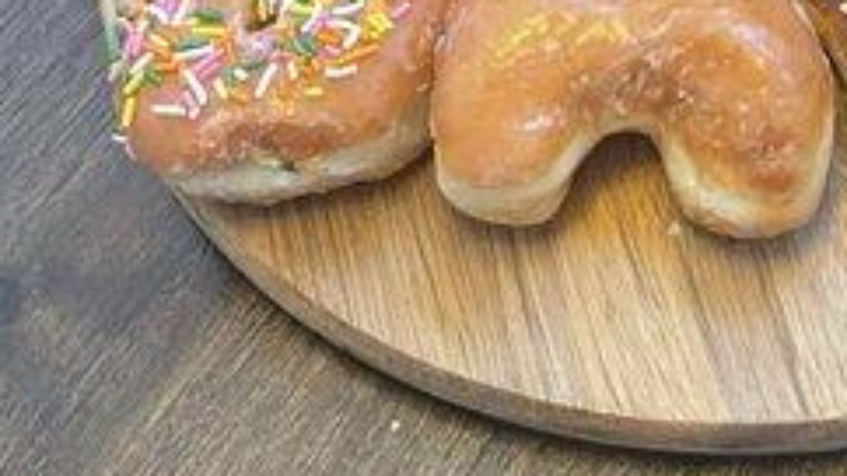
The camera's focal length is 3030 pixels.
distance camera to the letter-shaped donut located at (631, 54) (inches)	32.6
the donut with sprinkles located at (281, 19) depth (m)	0.852
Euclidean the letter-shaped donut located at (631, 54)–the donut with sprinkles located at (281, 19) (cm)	10.3
